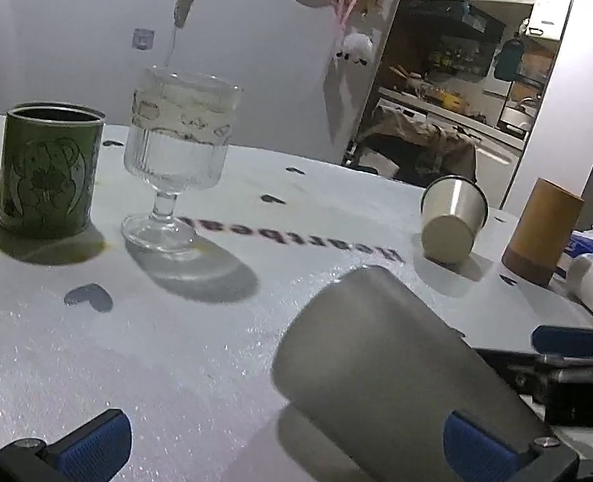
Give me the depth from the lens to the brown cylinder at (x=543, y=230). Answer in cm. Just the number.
50.8
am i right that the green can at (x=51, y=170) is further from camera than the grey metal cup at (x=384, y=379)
yes
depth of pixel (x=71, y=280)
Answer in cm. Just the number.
25.5
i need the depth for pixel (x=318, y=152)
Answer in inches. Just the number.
54.3
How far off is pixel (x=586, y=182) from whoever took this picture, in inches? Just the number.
65.0
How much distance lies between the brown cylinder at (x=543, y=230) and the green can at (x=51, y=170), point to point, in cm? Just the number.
50.5
